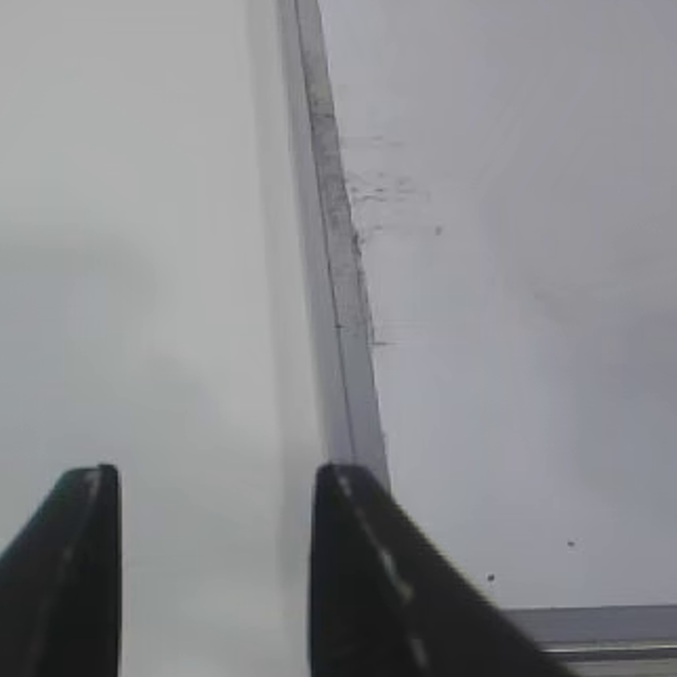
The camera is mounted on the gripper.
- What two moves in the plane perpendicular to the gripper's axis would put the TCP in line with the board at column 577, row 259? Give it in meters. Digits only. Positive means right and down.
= [0.137, 0.060]
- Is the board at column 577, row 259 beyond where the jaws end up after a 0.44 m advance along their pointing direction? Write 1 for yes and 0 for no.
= 0
